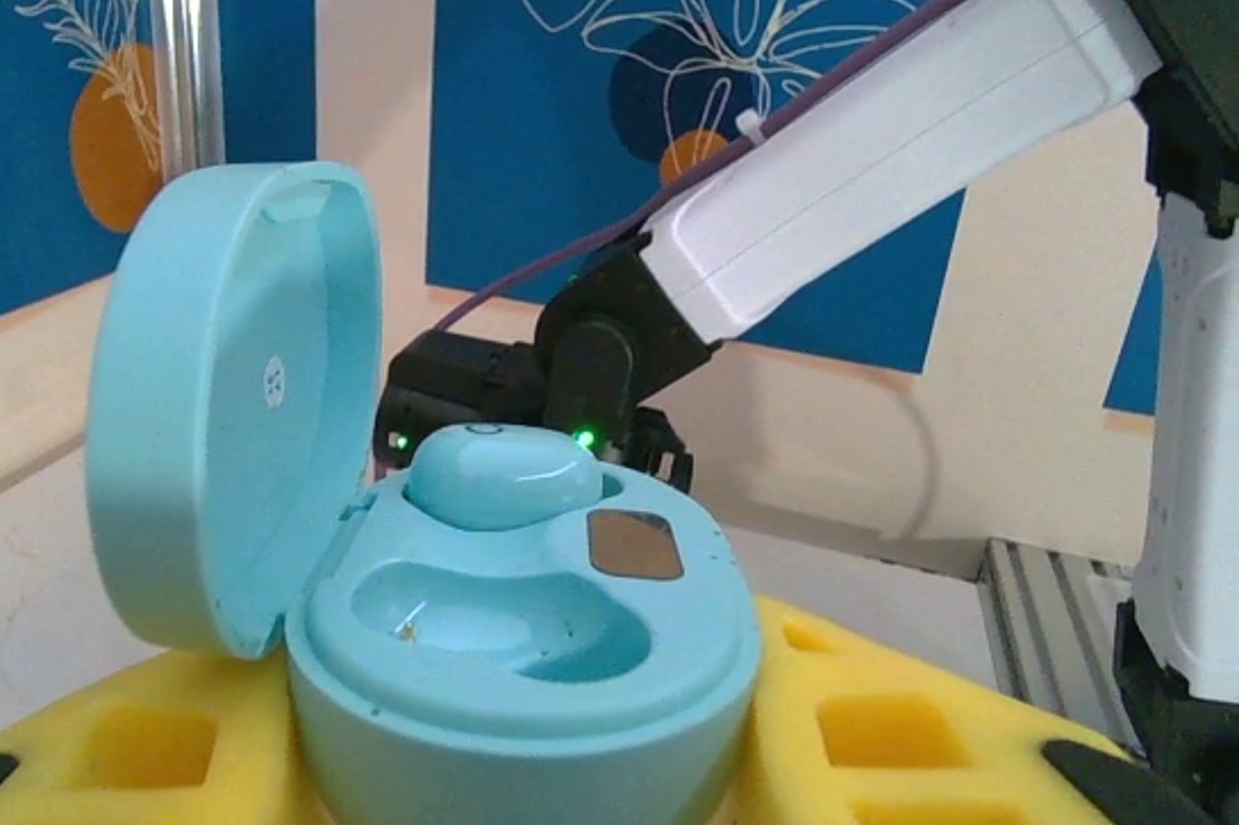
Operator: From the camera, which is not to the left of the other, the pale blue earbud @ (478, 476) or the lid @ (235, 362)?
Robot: the pale blue earbud
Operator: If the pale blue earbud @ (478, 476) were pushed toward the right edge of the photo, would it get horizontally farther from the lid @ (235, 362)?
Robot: yes
